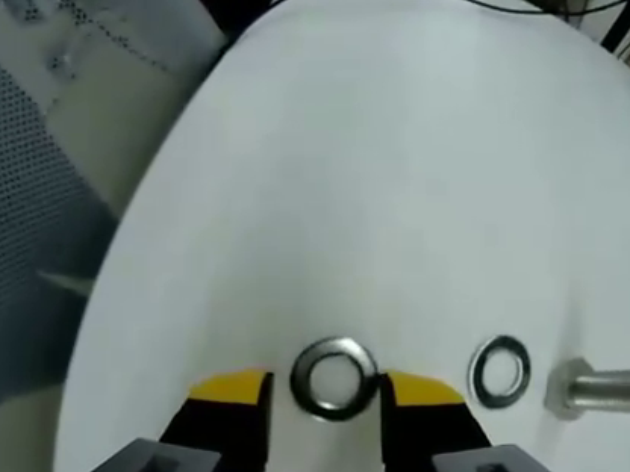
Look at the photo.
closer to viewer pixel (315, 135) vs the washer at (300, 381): The washer at (300, 381).
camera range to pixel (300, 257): 0.14 metres.
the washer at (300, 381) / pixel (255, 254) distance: 0.06 metres.
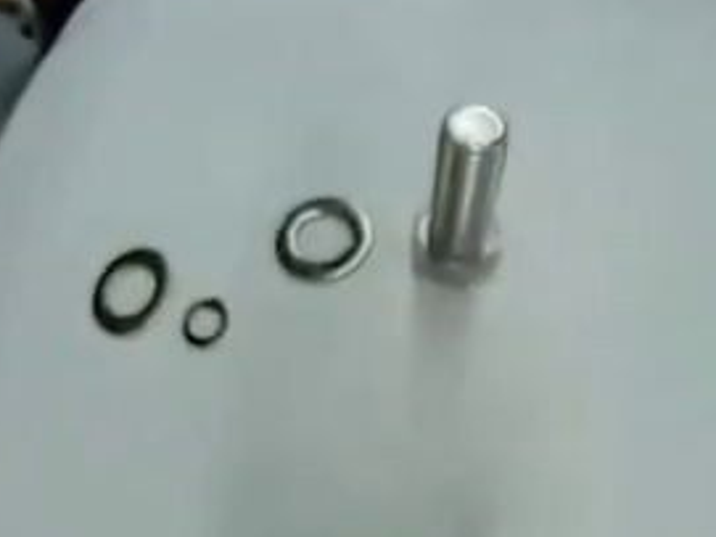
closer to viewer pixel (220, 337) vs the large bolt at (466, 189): The large bolt at (466, 189).
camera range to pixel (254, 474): 0.17 metres.
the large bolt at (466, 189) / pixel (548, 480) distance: 0.09 metres.
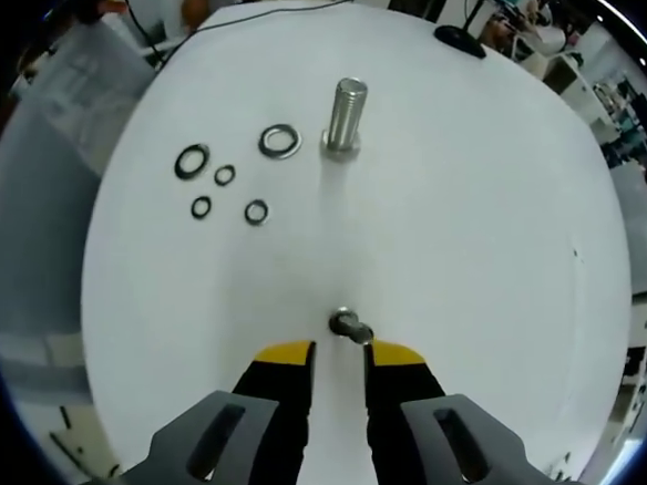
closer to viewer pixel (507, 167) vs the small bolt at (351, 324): The small bolt at (351, 324).
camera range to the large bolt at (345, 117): 0.13 metres.
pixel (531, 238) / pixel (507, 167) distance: 0.08 metres.
